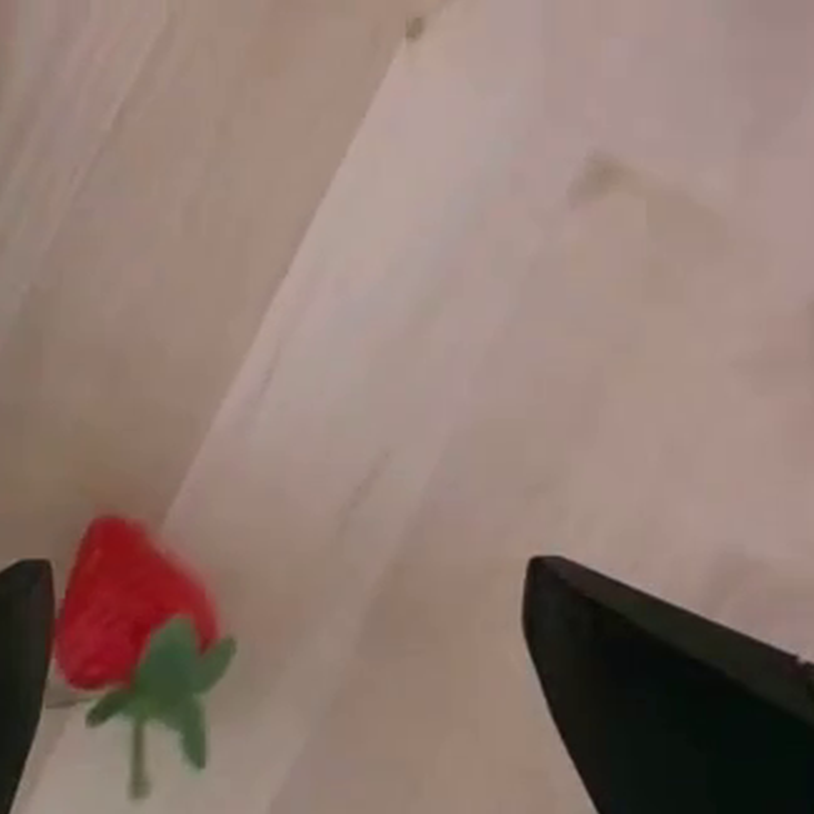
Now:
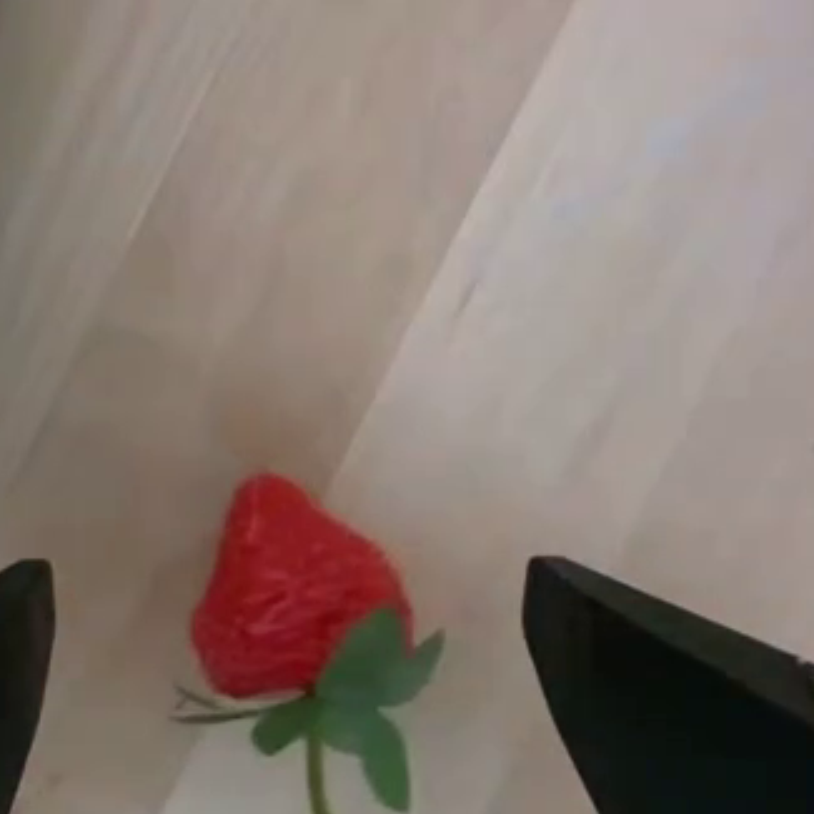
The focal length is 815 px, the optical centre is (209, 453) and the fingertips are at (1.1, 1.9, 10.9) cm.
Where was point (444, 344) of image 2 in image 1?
[253, 408]
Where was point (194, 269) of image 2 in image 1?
[59, 349]
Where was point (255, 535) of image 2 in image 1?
[95, 564]
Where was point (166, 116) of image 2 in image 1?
[39, 224]
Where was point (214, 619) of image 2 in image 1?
[64, 628]
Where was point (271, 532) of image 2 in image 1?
[107, 562]
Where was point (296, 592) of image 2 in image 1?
[120, 608]
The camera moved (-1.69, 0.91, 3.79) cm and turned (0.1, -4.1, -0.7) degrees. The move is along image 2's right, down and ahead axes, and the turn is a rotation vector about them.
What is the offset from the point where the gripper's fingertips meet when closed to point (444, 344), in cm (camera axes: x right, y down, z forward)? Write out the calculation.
Match in image 1: (253, 408)
Lens distortion: small
Without the rotation = (253, 408) rotated by (-0.1, 4.1, 0.7) degrees = (312, 410)
Disparity in x = 312 − 444 = -132 px
Pixels from centre = 312 − 209 = 103 px
Depth = (focal length × move right − pixels from centre × move ahead) / disparity = (815 × (-1.69) − 103 × 3.79) / (-132) = (-1377.35 − 390.37) / (-132) = -1767.72 / (-132) = 13.4 cm
Right of the camera = (x − centre x) × depth / focal length = (444 − 209) × 13.4 / 815 = 3.9 cm
Down from the camera = (y − centre y) × depth / focal length = (344 − 453) × 13.4 / 815 = -1.8 cm
From the fingertips = (right, down, depth) − fingertips = (3.9, -1.8, 13.4) − (1.1, 1.9, 10.9) = (2.8, -3.7, 2.5) cm
Between the fingers? no
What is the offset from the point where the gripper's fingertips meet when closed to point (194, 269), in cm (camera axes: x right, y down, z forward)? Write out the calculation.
Match in image 1: (59, 349)
Lens distortion: small
Without the rotation = (59, 349) rotated by (-0.1, 4.1, 0.7) degrees = (120, 350)
Disparity in y = 350 − 269 = 81 px
Pixels from centre = 350 − 453 = -103 px
Depth = (focal length × move down − pixels from centre × move ahead) / disparity = (815 × 0.91 − (-103) × 3.79) / 81 = (741.65 − (-390.37)) / 81 = 1132.02 / 81 = 14.0 cm
Right of the camera = (x − centre x) × depth / focal length = (194 − 209) × 14.0 / 815 = -0.3 cm
Down from the camera = (y − centre y) × depth / focal length = (269 − 453) × 14.0 / 815 = -3.2 cm
From the fingertips = (right, down, depth) − fingertips = (-0.3, -3.2, 14.0) − (1.1, 1.9, 10.9) = (-1.4, -5.1, 3.1) cm
Between the fingers? no
